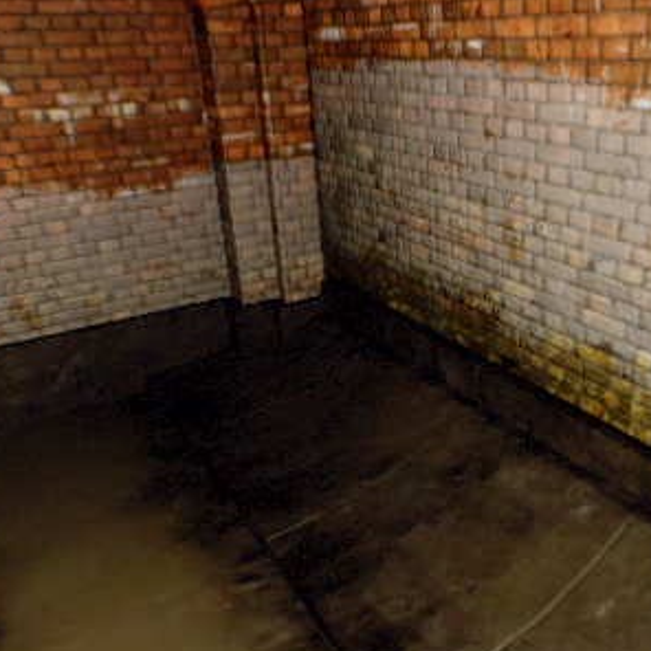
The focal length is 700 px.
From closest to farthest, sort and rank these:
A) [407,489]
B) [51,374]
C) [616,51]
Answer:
[616,51] → [407,489] → [51,374]

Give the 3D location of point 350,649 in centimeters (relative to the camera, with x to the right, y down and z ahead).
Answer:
(13, 136, 295)

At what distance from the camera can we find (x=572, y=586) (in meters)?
2.91

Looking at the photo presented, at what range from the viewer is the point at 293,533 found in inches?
145

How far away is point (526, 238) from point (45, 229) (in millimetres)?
3327

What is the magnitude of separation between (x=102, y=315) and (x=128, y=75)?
5.59ft

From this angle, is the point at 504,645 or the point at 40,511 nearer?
the point at 504,645

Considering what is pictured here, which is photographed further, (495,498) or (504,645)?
(495,498)

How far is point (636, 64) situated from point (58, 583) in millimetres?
3615

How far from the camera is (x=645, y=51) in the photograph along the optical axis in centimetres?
260

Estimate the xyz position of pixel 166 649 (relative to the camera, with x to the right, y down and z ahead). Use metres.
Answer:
(-0.68, 1.44, 3.25)

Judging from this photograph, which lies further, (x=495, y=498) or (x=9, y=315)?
(x=9, y=315)

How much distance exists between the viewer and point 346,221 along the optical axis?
5.27 meters

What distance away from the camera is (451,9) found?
11.7 feet

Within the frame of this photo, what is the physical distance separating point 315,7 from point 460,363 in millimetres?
2634

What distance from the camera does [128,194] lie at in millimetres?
5290

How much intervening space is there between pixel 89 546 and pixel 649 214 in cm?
331

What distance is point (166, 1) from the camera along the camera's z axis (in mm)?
5004

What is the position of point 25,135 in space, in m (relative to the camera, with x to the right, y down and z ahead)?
(-1.88, -1.23, 4.90)

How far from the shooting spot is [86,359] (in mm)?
5427

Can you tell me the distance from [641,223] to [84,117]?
3.76 meters

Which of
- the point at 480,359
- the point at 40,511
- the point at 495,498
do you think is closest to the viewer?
the point at 495,498

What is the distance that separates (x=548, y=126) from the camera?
3171mm
